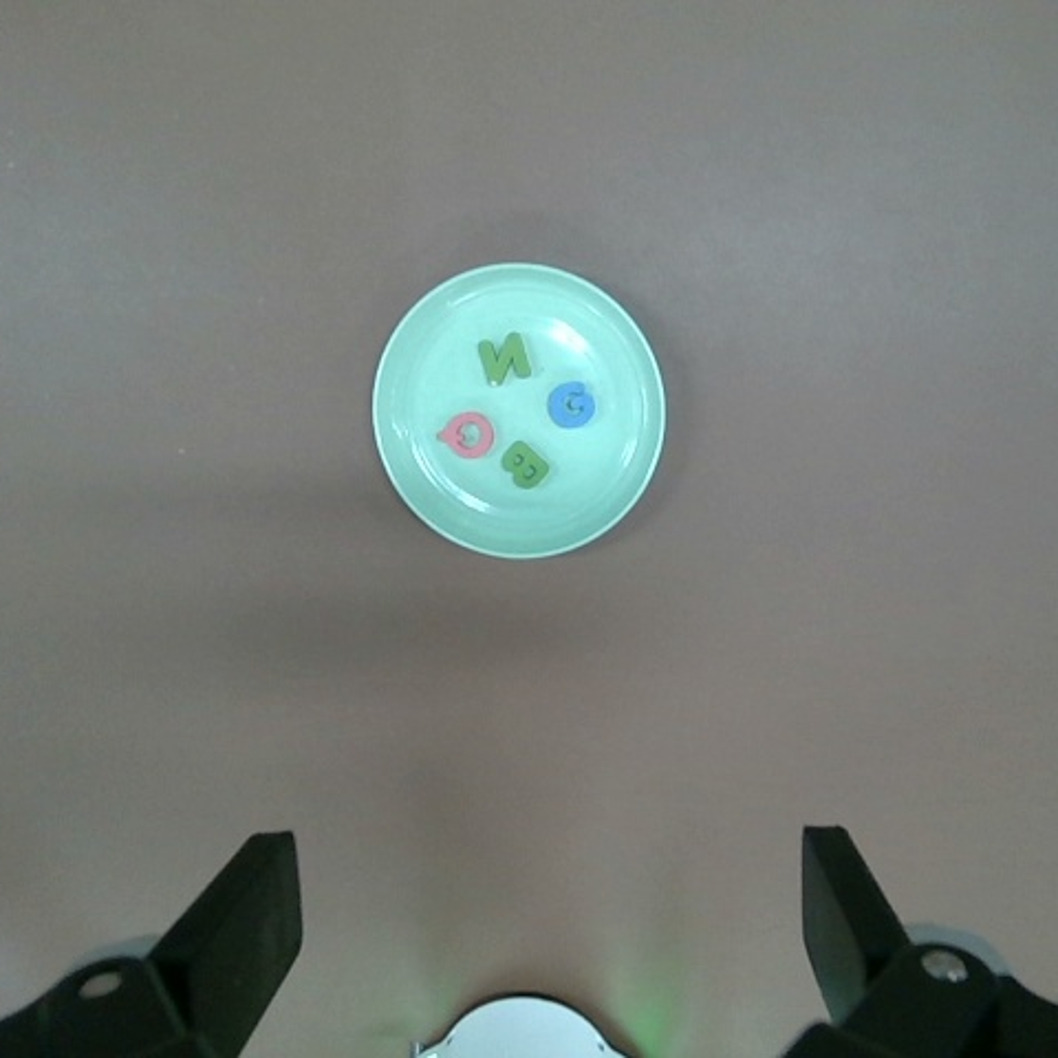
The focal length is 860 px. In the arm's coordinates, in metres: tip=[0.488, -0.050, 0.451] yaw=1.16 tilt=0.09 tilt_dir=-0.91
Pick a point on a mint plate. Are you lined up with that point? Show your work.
Mint plate: at (609, 474)
Spot straight below the gripper: (611, 496)
Offset right in the image ≈ -0.002 m
Offset up in the image ≈ 0.014 m
Image right, in the arm's axes = (cos(yaw), sin(yaw)) = (cos(1.16), sin(1.16)) = (0.399, 0.917)
Image up, in the arm's axes = (-sin(yaw), cos(yaw)) = (-0.917, 0.399)
Move = offset right · image right + offset up · image up = -0.002 · (0.399, 0.917) + 0.014 · (-0.917, 0.399) = (-0.014, 0.004) m
Target = tip + move = (0.488, -0.050) + (-0.014, 0.004) = (0.474, -0.046) m
Distance to move = √((-0.014)² + 0.004²) = 0.015 m
Lined up (within 0.02 m)? 0.015 < 0.02, so yes
